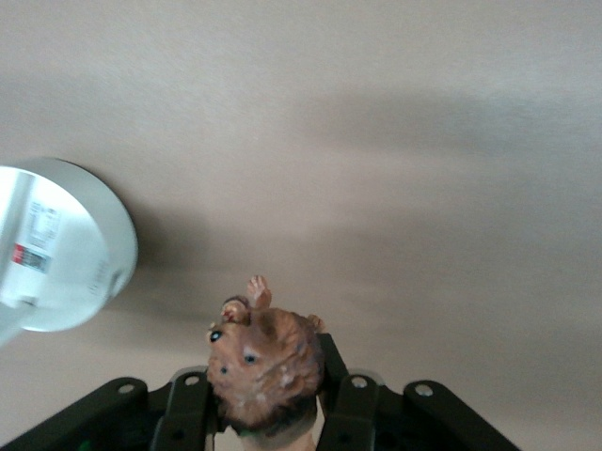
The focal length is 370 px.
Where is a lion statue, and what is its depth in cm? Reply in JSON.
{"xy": [265, 363], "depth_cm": 10.0}
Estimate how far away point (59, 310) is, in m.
0.250
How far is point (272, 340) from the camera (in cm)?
10.6
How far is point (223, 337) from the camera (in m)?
0.105
